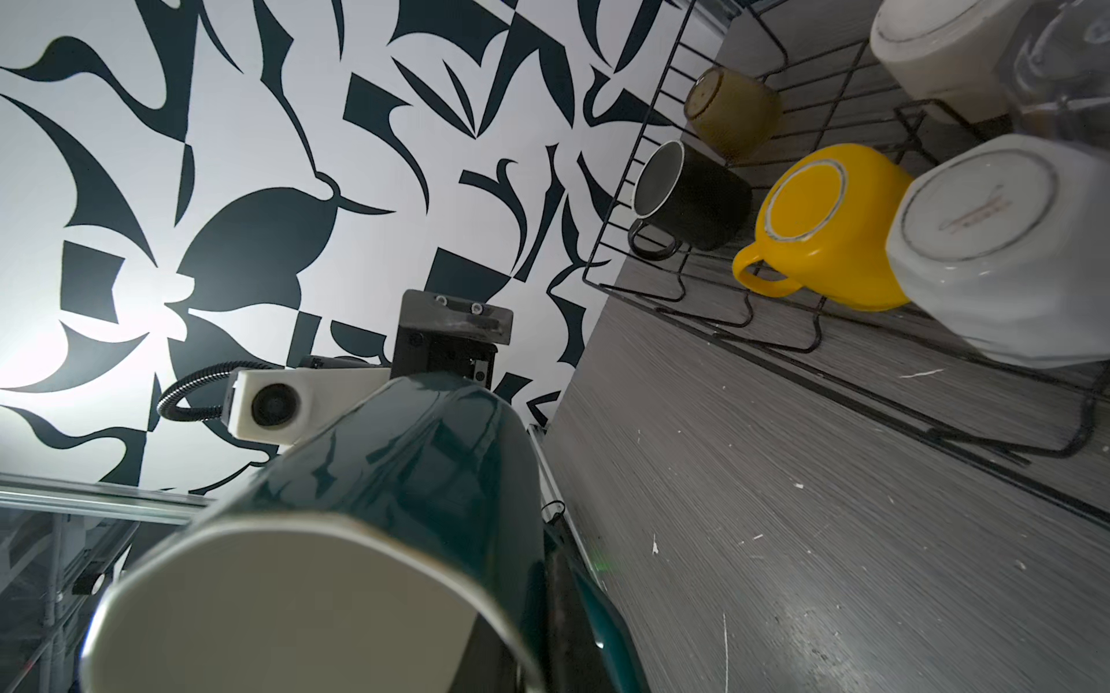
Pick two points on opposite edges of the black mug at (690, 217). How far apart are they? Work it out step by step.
Actual span ≈ 11.4 cm
Edge pixels: (636, 184), (728, 241)
Span in pixels = √((728 − 636)² + (241 − 184)²) = 108 px
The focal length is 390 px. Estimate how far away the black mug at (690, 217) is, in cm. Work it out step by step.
Distance from the camera = focal length × actual span / span in pixels = 390 × 11.4 / 108 = 41.2 cm
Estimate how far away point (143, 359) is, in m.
0.56
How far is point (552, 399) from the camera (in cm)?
75.9
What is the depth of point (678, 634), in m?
0.39
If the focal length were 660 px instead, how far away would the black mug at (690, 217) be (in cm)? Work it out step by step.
Distance from the camera = focal length × actual span / span in pixels = 660 × 11.4 / 108 = 69.7 cm
